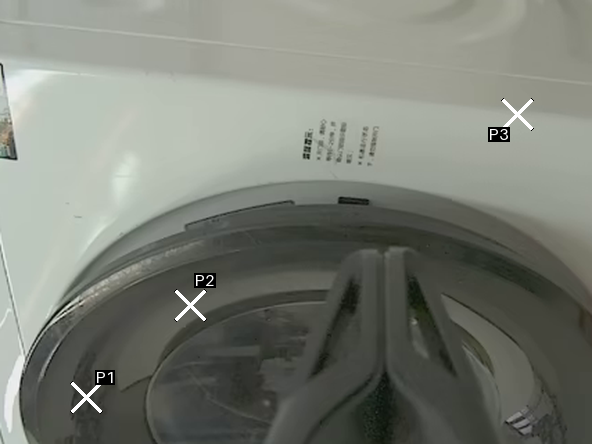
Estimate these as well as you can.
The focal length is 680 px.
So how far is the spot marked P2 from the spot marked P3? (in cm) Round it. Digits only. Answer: 27
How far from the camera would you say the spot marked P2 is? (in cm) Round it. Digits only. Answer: 52
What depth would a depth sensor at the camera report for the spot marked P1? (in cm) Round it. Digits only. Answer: 56
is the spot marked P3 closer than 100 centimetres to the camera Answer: Yes.
